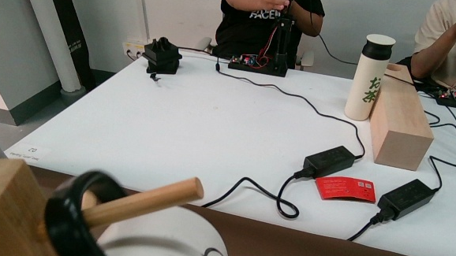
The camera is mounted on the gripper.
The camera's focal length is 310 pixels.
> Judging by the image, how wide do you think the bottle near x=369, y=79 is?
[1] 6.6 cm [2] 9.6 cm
1
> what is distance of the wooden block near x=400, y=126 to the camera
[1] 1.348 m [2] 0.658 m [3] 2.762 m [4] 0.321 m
2
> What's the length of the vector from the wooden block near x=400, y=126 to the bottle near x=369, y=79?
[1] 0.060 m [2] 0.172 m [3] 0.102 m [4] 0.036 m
2
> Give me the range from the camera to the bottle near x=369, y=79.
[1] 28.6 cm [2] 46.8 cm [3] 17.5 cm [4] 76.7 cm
4
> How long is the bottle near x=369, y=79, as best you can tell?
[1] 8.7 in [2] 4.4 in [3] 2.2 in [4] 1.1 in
1
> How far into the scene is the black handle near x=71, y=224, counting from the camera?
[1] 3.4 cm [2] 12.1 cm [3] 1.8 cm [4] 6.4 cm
2
